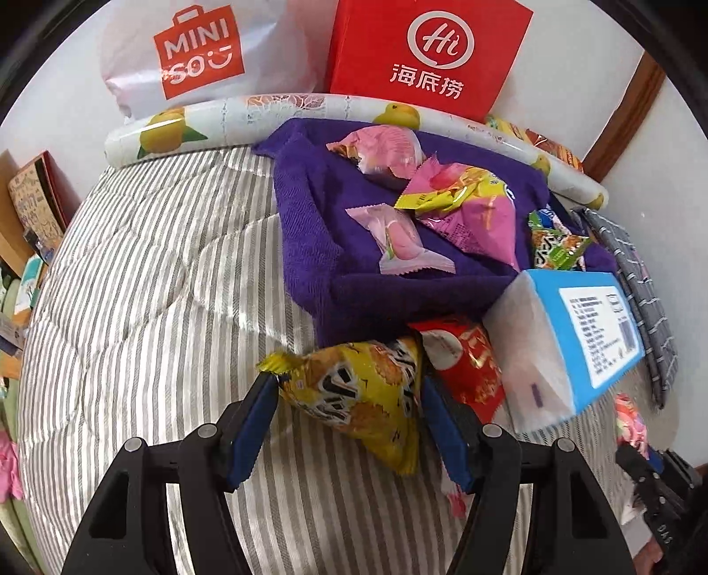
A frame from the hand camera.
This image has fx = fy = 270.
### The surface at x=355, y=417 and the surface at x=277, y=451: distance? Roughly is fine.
approx. 46 millimeters

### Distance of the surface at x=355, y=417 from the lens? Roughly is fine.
approx. 109 millimeters

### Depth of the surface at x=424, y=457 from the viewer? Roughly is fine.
approx. 127 millimeters

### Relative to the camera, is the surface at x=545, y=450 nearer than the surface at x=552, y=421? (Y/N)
Y

